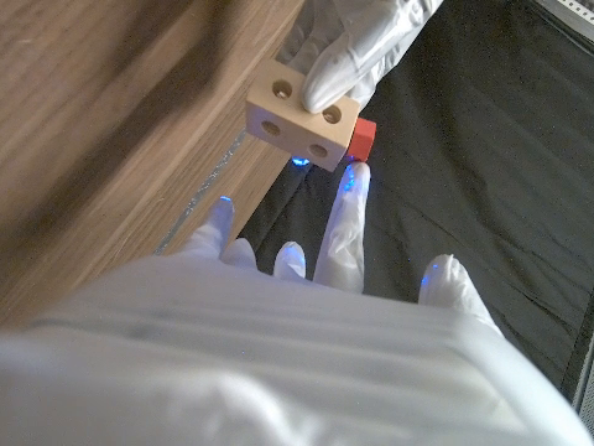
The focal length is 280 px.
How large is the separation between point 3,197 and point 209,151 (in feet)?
0.628

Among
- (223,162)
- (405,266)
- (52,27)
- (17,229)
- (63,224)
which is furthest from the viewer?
(405,266)

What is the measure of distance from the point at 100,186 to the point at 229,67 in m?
0.157

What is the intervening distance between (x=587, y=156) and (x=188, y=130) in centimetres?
100.9

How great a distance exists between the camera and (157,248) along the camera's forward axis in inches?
13.41

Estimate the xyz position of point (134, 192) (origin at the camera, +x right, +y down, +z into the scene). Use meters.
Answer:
(-0.144, -0.024, 0.255)

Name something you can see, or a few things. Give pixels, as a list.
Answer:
- red screw [361,136]

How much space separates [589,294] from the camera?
0.640 m

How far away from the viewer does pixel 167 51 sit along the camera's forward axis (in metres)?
0.209

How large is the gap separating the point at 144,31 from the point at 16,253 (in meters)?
0.155

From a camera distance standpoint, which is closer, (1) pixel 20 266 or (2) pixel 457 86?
(1) pixel 20 266

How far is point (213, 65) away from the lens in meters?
0.261

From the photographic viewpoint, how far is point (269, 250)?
609 millimetres

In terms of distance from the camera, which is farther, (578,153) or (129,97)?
(578,153)

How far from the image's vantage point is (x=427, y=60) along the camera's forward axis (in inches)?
29.67

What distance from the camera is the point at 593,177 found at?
714mm

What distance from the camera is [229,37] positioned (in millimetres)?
262

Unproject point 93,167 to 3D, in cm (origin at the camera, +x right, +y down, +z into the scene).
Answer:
(-14.4, -3.6, 20.5)
